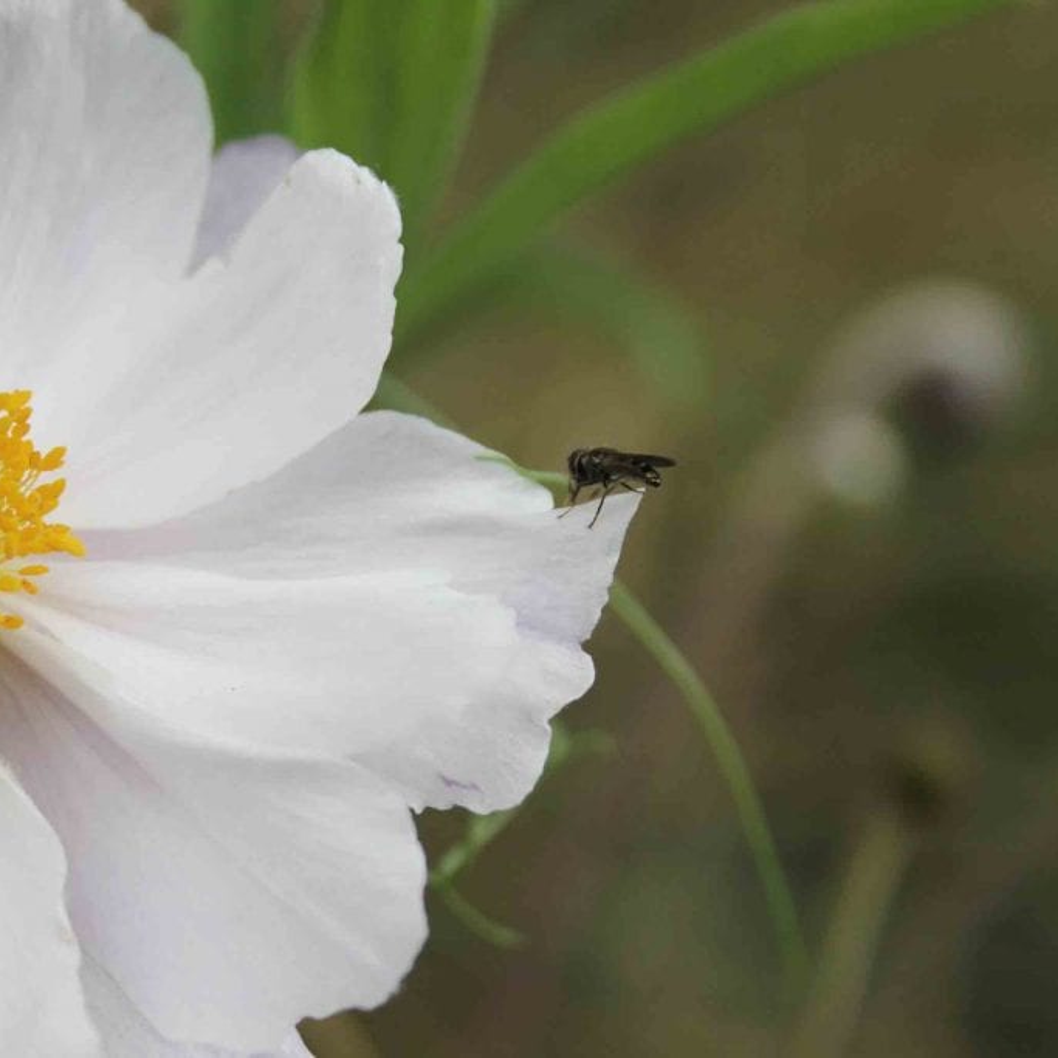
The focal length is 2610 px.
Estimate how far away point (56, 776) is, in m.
0.134
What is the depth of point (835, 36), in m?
0.156
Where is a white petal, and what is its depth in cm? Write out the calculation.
Position in the image: (439, 532)
Edge pixels: (259, 484), (592, 674)
Span in pixels = √((592 - 259)² + (674 - 484)²) = 383 px
Real span ≈ 1.9 cm
Depth = focal length · real span / span in pixels = 2610 · 1.9 / 383 = 12.9 cm
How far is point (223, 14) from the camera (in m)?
0.174
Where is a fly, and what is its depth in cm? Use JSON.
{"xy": [612, 473], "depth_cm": 13.6}
